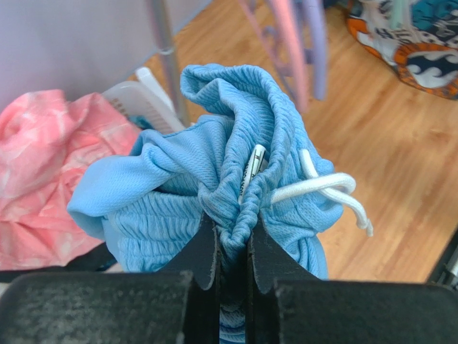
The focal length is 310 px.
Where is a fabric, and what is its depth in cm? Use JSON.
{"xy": [145, 192], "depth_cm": 13.8}
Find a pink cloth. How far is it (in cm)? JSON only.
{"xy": [50, 135], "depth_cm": 41.8}
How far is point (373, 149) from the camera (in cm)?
62.3
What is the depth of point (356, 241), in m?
0.567
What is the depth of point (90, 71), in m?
0.579
